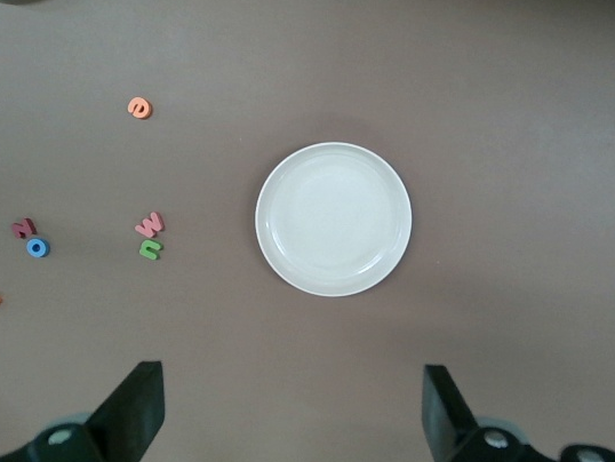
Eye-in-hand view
The sideways and vertical offset from the gripper's axis to the beige plate @ (334,218) is 2.5 centimetres to the right and 0.4 centimetres up.
The along-axis distance from the fingertips to the beige plate @ (334,218) works out to 42.1 centimetres.
